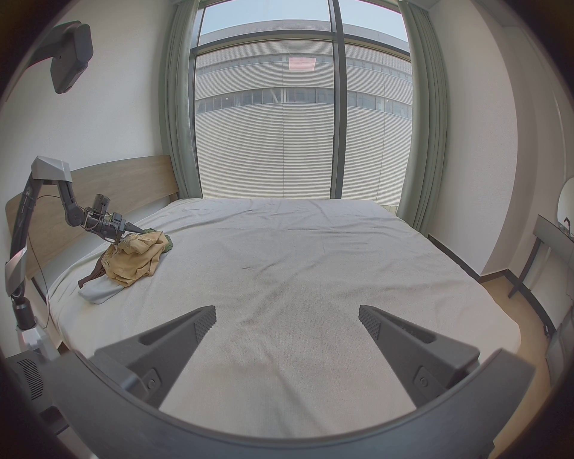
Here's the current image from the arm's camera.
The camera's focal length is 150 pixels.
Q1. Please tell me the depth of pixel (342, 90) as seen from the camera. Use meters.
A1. 0.99 m

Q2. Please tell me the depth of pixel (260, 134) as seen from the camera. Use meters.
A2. 1.32 m

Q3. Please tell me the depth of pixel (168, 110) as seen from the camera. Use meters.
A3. 1.01 m

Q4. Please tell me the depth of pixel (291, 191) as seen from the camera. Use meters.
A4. 1.53 m

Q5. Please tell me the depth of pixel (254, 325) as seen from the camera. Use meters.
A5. 0.32 m

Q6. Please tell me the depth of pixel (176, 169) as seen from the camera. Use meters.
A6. 1.28 m

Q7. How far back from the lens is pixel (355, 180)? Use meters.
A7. 1.35 m

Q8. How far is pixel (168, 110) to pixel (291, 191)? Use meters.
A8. 1.49 m

